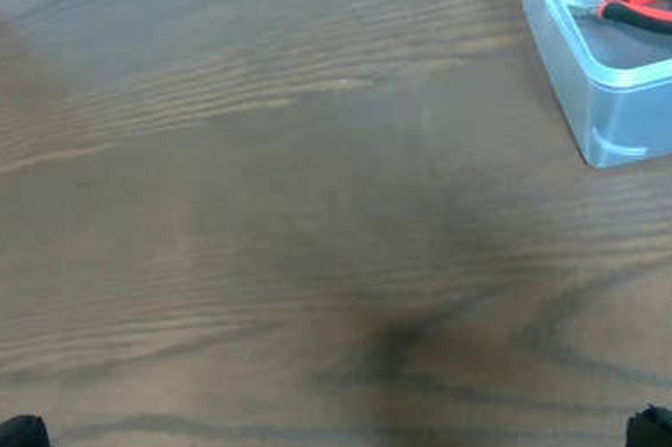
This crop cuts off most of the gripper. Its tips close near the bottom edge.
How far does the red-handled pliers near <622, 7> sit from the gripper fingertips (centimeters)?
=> 38.3 centimeters
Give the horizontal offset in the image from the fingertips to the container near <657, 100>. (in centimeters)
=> right: 15.3 centimeters
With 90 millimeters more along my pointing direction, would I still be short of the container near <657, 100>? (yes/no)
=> yes
